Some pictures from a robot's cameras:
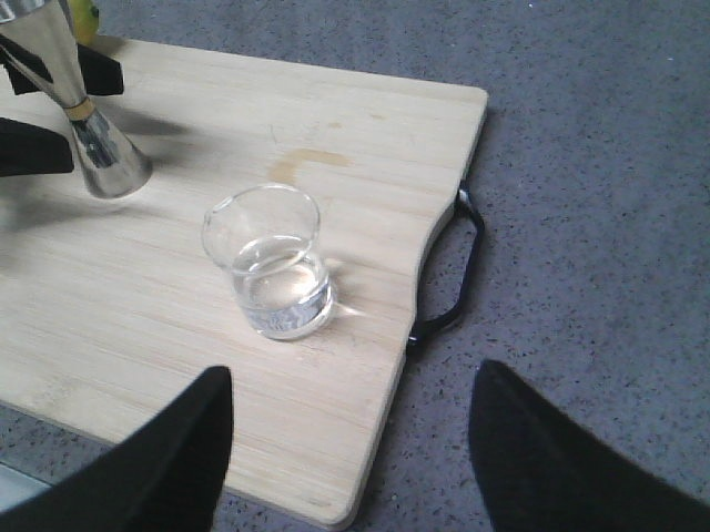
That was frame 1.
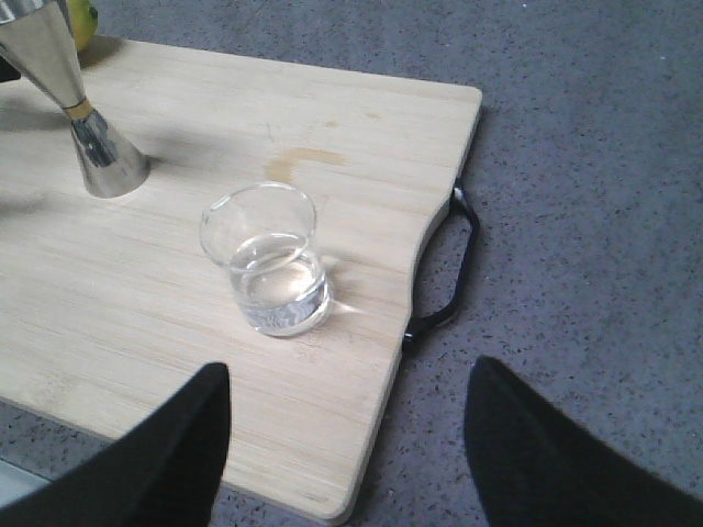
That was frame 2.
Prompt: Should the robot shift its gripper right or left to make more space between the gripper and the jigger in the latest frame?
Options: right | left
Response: right

